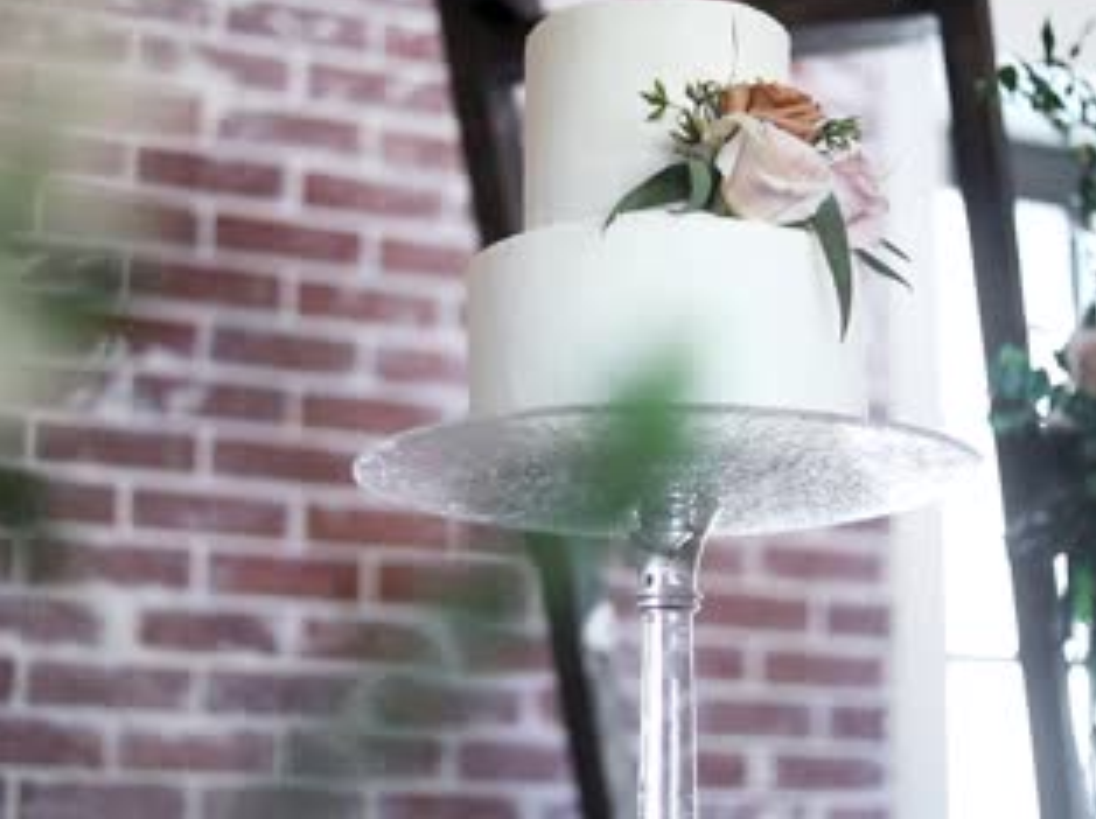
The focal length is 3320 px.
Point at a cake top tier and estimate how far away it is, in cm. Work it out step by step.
Pixel: (611, 89)
Endpoints: (526, 173), (744, 5)
Size in the image = sqrt((744 - 526)**2 + (173 - 5)**2) = 275 px
Real size ~ 16.1 cm
Distance from the camera = focal length * real size / size in the image = 3320 * 16.1 / 275 = 194.4 cm
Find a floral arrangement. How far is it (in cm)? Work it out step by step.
Pixel: (772, 173)
Endpoints: (642, 96), (905, 253)
Size in the image = sqrt((905 - 642)**2 + (253 - 96)**2) = 306 px
Real size ~ 17.4 cm
Distance from the camera = focal length * real size / size in the image = 3320 * 17.4 / 306 = 188.8 cm
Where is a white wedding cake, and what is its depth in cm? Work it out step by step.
Pixel: (646, 260)
Endpoints: (593, 5), (688, 400)
Size in the image = sqrt((688 - 593)**2 + (400 - 5)**2) = 406 px
Real size ~ 23.2 cm
Distance from the camera = focal length * real size / size in the image = 3320 * 23.2 / 406 = 189.7 cm
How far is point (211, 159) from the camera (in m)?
2.77
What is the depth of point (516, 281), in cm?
193.2
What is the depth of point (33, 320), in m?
0.88
